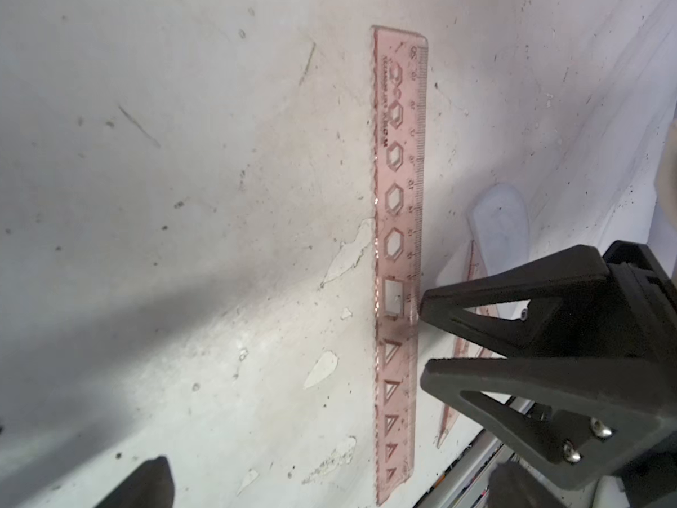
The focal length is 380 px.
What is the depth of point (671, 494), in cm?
13.2
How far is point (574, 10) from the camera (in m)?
0.239
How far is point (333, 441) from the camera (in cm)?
16.8
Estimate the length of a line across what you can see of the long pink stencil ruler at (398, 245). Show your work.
True size: about 21.0 cm
Edges: (397, 486), (400, 30)
Apparent size = sqrt((400 - 397)^2 + (486 - 30)^2) = 456 px
